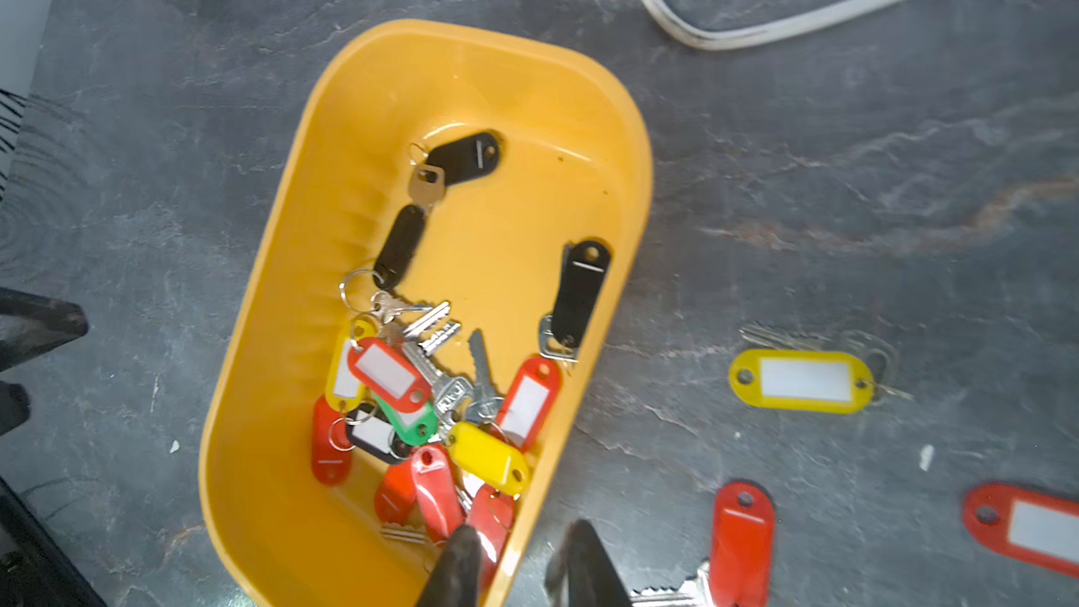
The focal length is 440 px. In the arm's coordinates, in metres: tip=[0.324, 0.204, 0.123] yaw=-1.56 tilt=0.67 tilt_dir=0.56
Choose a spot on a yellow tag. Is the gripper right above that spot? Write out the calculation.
Yellow tag: pixel (775, 377)
Spot straight below the gripper: (621, 426)
Error right in the image ≈ 0.062 m
Error up in the image ≈ 0.024 m
Image right, in the arm's axes = (cos(yaw), sin(yaw)) = (cos(-1.56), sin(-1.56)) = (0.011, -1.000)
Image up, in the arm's axes = (-sin(yaw), cos(yaw)) = (1.000, 0.011)
Move = error right · image right + error up · image up = 0.062 · (0.011, -1.000) + 0.024 · (1.000, 0.011) = (0.025, -0.062) m
New position = tip + move = (0.324, 0.204) + (0.025, -0.062) = (0.349, 0.142) m
Length of the move = √(0.025² + (-0.062)²) = 0.067 m
Lined up (within 0.02 m)? 0.067 ≥ 0.02, so no
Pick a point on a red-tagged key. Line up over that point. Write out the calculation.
Red-tagged key: pixel (382, 366)
Spot straight below the gripper: (621, 426)
Error right in the image ≈ -0.124 m
Error up in the image ≈ 0.022 m
Image right, in the arm's axes = (cos(yaw), sin(yaw)) = (cos(-1.56), sin(-1.56)) = (0.011, -1.000)
Image up, in the arm's axes = (-sin(yaw), cos(yaw)) = (1.000, 0.011)
Move = error right · image right + error up · image up = -0.124 · (0.011, -1.000) + 0.022 · (1.000, 0.011) = (0.021, 0.124) m
New position = tip + move = (0.324, 0.204) + (0.021, 0.124) = (0.345, 0.328) m
Length of the move = √(0.021² + 0.124²) = 0.126 m
Already lined up (within 0.02 m)? 0.126 ≥ 0.02, so no
